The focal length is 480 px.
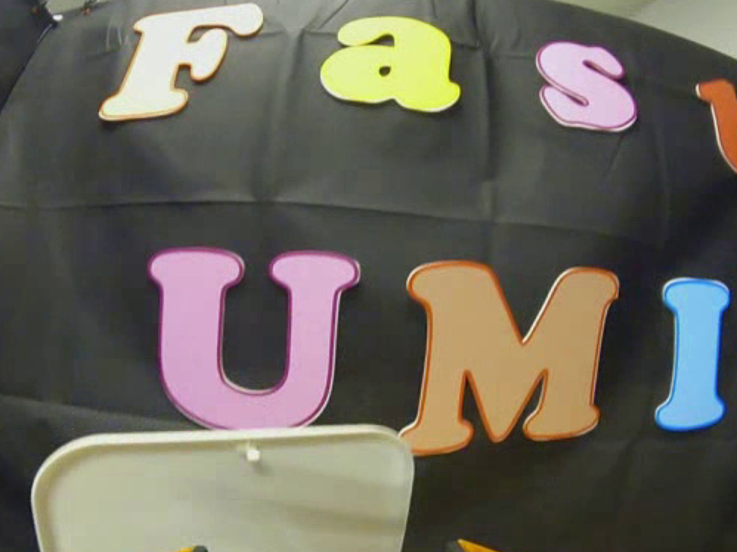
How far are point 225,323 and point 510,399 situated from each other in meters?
0.41

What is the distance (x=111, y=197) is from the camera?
0.63 metres

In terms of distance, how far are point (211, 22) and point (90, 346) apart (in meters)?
0.68

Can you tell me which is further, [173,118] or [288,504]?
[173,118]

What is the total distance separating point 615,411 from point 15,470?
3.208 ft

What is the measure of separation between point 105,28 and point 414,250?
0.80 meters

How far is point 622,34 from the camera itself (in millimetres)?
741

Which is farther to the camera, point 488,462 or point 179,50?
point 179,50

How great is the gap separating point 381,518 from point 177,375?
47.3 centimetres

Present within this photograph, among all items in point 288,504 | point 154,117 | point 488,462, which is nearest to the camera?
point 288,504

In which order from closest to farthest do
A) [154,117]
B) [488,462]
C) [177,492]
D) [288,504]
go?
[177,492], [288,504], [488,462], [154,117]

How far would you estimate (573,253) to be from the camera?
638 millimetres

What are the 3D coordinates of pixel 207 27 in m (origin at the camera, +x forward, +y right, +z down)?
(0.721, -0.282, -0.537)

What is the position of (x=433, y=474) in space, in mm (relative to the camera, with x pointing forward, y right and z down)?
(584, 94, 307)

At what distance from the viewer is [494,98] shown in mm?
688

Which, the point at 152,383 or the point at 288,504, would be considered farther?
the point at 152,383

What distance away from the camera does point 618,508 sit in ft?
1.92

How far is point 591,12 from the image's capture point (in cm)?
75.0

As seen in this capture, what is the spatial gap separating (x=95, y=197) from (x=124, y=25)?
0.45 m

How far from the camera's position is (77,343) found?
59.5 centimetres

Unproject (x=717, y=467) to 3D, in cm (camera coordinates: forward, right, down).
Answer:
(59.6, 63.5, 35.5)

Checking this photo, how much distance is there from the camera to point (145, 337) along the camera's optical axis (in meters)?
0.60

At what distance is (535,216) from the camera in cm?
64.7
